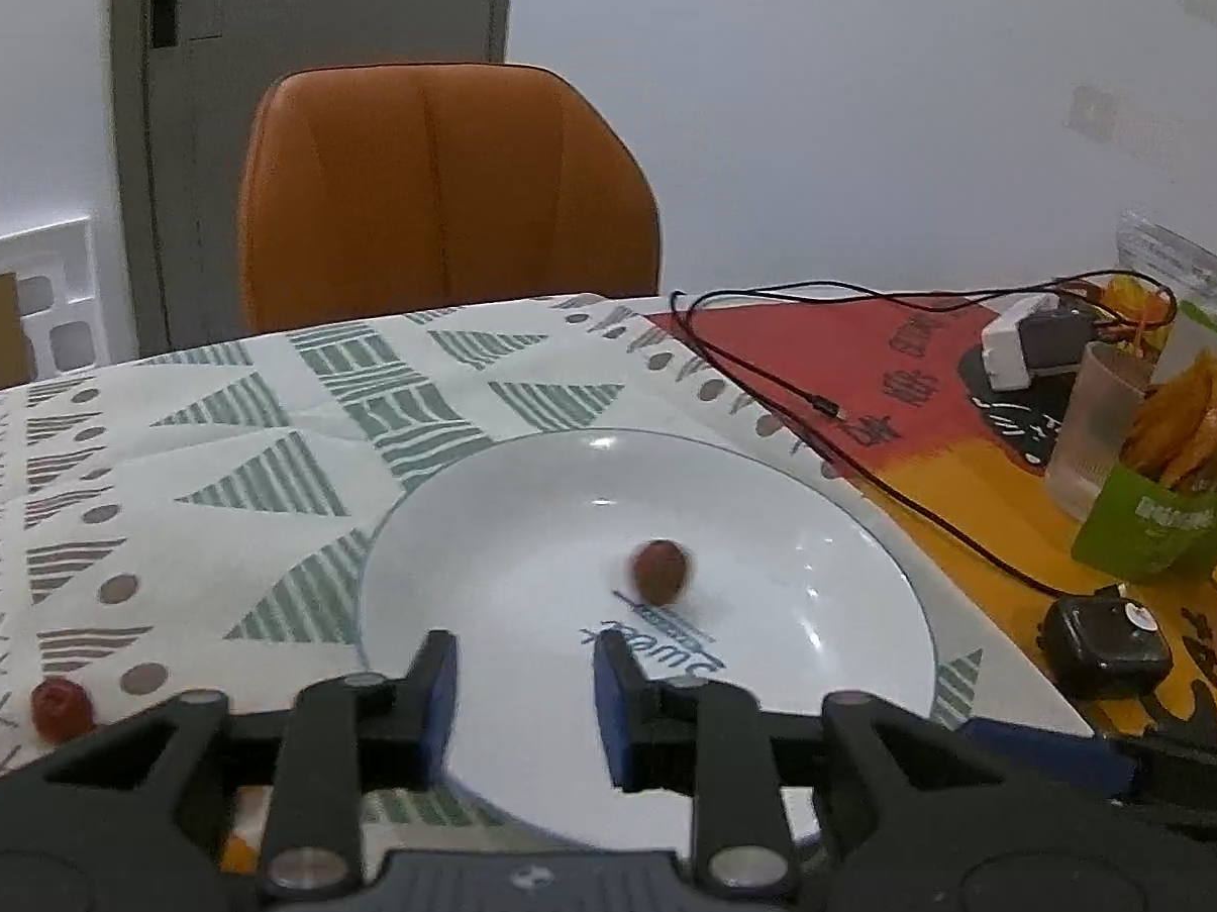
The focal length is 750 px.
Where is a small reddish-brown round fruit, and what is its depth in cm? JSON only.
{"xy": [660, 572], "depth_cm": 28.4}
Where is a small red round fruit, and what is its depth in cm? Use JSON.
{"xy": [61, 708], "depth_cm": 20.5}
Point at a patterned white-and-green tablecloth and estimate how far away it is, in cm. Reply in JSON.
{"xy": [84, 504], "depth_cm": 30.2}
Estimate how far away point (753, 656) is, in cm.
27.4
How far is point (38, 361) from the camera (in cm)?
137.2
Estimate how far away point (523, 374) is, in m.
0.444
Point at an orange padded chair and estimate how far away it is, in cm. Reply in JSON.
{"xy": [442, 191], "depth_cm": 75.6}
